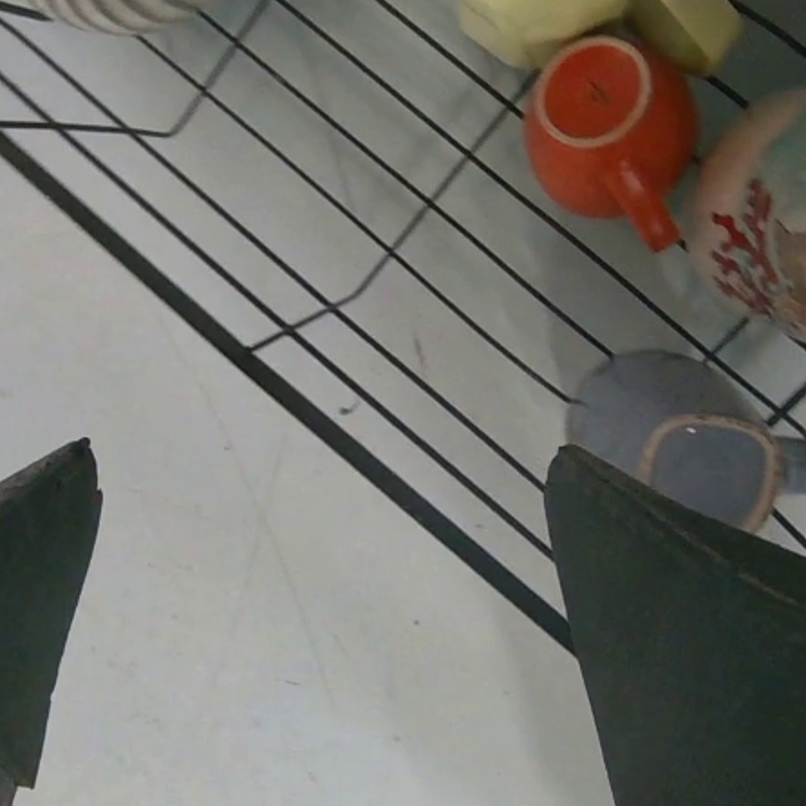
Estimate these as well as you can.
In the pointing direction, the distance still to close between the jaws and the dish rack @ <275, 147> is 9.3 inches.
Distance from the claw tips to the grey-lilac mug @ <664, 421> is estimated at 6.0 inches.
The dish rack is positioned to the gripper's left.
